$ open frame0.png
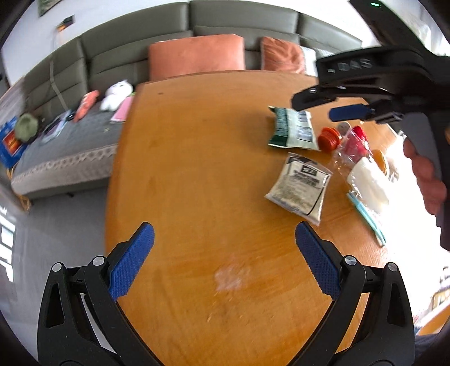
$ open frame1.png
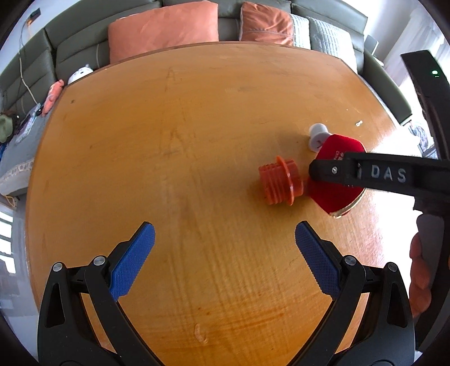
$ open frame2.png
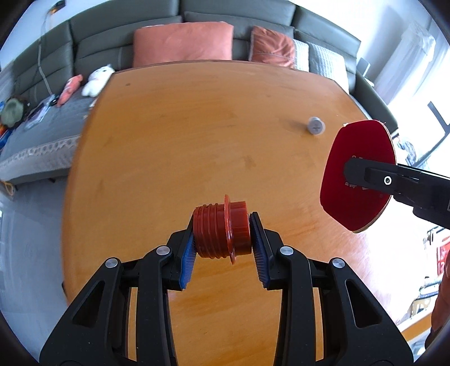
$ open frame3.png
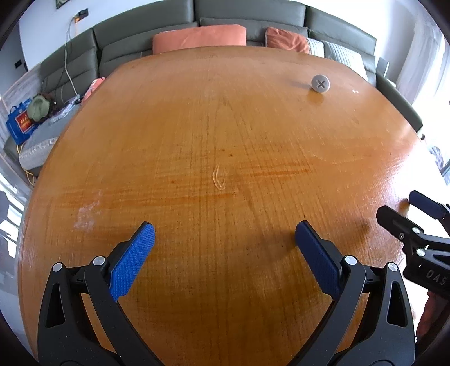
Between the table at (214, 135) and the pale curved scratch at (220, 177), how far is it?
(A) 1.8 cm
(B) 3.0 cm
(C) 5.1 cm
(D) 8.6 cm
(C)
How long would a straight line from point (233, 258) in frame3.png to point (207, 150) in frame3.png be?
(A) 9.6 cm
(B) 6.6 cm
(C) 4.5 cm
(A)
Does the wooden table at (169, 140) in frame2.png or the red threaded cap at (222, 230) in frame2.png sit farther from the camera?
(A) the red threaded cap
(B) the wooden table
(B)
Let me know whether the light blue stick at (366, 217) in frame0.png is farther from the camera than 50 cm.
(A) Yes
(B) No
(B)
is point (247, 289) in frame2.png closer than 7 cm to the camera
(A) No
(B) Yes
(A)
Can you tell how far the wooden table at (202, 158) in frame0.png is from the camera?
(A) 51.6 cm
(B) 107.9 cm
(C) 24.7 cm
(C)
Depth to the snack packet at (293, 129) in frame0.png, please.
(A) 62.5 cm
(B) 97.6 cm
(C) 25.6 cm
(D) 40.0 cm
(C)
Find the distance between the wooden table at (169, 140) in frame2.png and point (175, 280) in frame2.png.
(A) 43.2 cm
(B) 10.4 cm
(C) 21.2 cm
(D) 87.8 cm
(C)
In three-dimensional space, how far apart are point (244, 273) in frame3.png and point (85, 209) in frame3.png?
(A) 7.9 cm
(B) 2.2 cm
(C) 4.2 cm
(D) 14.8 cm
(D)
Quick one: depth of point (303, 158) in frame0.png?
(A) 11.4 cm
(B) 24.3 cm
(B)
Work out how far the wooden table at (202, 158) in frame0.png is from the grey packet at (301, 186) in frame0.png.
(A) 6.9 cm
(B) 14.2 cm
(B)
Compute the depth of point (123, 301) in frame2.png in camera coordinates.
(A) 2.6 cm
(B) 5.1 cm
(B)
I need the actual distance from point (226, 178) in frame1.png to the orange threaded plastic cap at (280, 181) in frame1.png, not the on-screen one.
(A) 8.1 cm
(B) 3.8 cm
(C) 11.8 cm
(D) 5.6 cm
(D)
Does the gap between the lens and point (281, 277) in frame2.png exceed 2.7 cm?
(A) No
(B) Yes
(B)
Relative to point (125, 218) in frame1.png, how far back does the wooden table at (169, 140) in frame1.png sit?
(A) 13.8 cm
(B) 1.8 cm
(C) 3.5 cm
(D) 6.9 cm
(C)
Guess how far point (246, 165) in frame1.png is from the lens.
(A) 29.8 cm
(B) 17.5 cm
(B)
